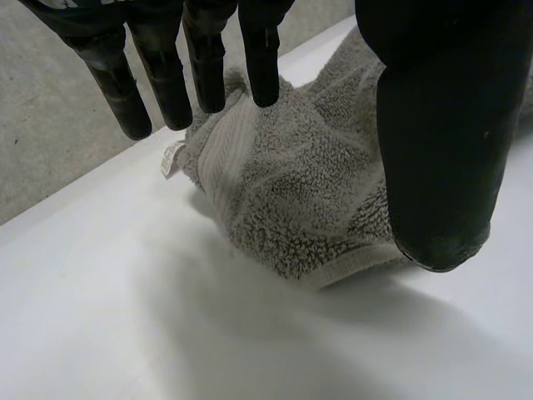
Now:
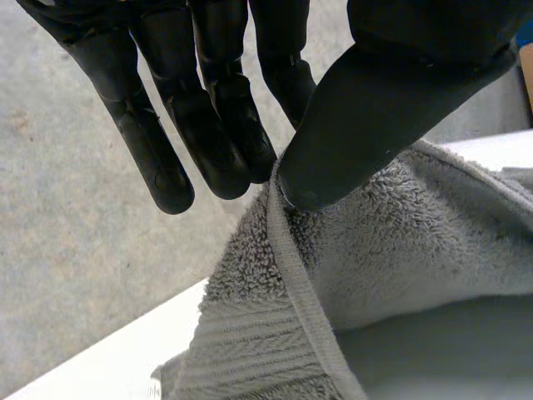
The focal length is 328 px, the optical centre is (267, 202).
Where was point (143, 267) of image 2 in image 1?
[37, 142]
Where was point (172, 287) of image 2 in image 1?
[79, 166]
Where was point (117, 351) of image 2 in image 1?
[18, 229]
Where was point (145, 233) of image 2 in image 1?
[31, 102]
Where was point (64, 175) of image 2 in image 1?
out of view
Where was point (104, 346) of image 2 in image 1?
[3, 229]
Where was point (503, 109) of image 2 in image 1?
out of view
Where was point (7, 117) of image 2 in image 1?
out of view
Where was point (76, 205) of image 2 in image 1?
out of view
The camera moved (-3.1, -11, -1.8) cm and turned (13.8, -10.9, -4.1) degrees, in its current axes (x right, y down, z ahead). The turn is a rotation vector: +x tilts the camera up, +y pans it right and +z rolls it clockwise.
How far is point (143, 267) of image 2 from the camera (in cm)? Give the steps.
Match in image 1: (37, 142)
Lens distortion: small
Without the rotation = (37, 142) rotated by (-13.8, 10.9, 4.1) degrees = (125, 212)
Disparity in y = 212 − 267 = -55 px
Pixels from centre = 212 − 202 = 10 px
Depth = (focal length × move down − pixels from centre × move ahead) / disparity = (328 × (-11) − 10 × (-1.8)) / (-55) = (-3608 − (-18)) / (-55) = -3590 / (-55) = 65.3 cm
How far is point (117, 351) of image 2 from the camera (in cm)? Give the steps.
Match in image 1: (18, 229)
Lens distortion: small
Without the rotation = (18, 229) rotated by (-13.8, 10.9, 4.1) degrees = (94, 289)
Disparity in y = 289 − 351 = -62 px
Pixels from centre = 289 − 202 = 87 px
Depth = (focal length × move down − pixels from centre × move ahead) / disparity = (328 × (-11) − 87 × (-1.8)) / (-62) = (-3608 − (-156.6)) / (-62) = -3451.4 / (-62) = 55.7 cm
